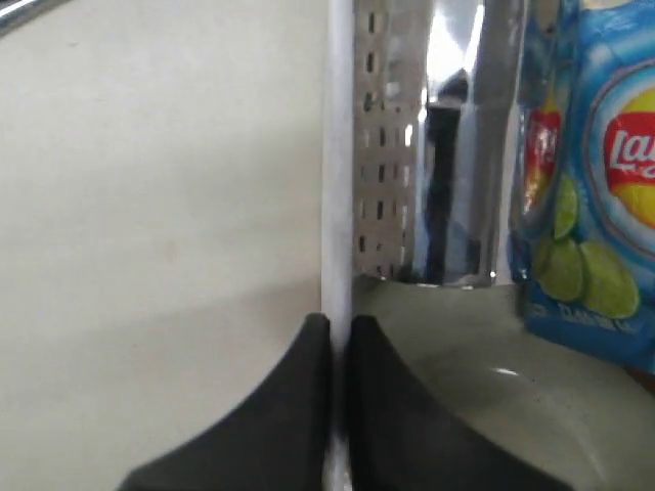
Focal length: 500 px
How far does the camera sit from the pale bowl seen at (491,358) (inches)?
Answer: About 8.0 in.
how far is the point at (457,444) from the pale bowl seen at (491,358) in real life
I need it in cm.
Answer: About 14.7 cm.
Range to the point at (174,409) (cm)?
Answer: About 20.5 cm.
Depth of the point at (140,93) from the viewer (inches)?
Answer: About 7.0 in.
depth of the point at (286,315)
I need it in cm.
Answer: About 20.1 cm.
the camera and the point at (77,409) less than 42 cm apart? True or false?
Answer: True.
